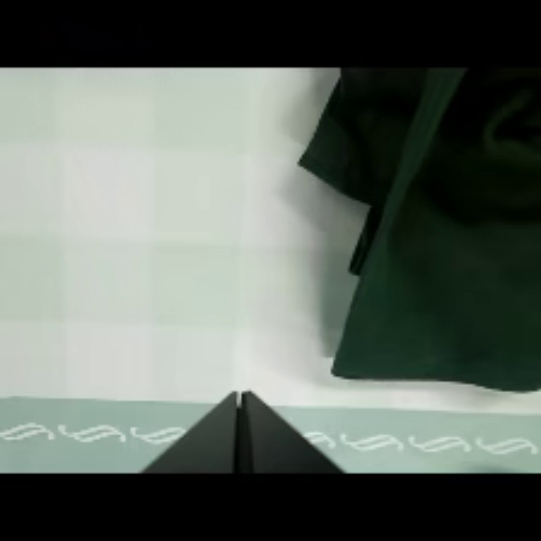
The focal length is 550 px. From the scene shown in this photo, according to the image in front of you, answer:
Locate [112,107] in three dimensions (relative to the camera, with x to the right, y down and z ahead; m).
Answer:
(-0.055, -0.087, 0.248)

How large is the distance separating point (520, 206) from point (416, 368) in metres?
0.092

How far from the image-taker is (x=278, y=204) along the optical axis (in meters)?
0.265

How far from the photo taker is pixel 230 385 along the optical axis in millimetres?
292

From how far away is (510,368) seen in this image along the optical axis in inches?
11.18

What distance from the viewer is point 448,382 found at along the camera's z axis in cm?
29.4

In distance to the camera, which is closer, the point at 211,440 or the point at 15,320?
the point at 211,440

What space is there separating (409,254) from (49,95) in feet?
0.593

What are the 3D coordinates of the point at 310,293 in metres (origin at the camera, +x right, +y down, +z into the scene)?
(0.038, -0.004, 0.278)

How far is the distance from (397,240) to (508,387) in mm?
102

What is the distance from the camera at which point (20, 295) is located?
273 mm

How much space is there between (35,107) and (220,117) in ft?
0.271

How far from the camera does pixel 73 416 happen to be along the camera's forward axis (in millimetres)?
294

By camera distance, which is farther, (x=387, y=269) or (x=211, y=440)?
(x=387, y=269)

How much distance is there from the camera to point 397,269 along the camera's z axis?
26.7 centimetres

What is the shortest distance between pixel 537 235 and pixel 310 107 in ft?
0.406

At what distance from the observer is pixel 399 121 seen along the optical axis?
0.251 m

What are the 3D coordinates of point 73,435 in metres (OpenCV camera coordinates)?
(-0.086, 0.073, 0.297)

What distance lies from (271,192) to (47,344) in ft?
0.446

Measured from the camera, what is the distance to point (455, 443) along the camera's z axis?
0.999ft

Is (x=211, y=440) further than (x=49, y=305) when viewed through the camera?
No
